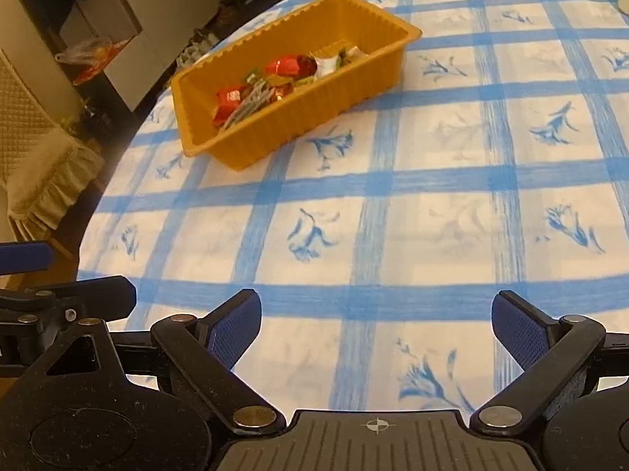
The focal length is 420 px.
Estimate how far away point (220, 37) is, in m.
2.568
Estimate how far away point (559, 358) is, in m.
0.073
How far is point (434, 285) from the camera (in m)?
0.304
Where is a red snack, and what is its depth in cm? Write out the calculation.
Position in the image: (295, 66)
Endpoints: (264, 69), (316, 65)
Size in pixels = √((316 - 264)² + (69 - 65)²) = 52 px
True size ≈ 6.5 cm
Distance from the camera = focal length · true size / size in pixels = 420 · 6.5 / 52 = 52.5 cm
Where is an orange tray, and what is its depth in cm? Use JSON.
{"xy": [336, 21], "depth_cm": 55.5}
